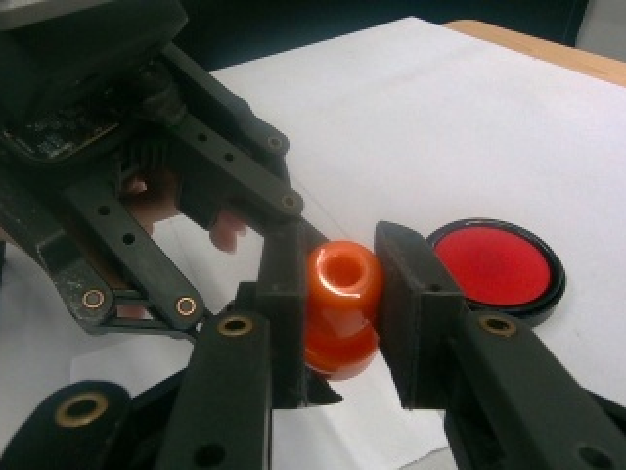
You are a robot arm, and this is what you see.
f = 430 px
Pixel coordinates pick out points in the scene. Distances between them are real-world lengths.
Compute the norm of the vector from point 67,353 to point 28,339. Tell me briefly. I'd say 2.7 cm.
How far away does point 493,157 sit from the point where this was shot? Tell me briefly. It's roughly 30.7 cm from the lens.
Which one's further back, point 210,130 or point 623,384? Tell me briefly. It would be point 623,384.
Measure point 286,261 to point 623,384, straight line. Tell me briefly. Straight line: 17.2 cm.
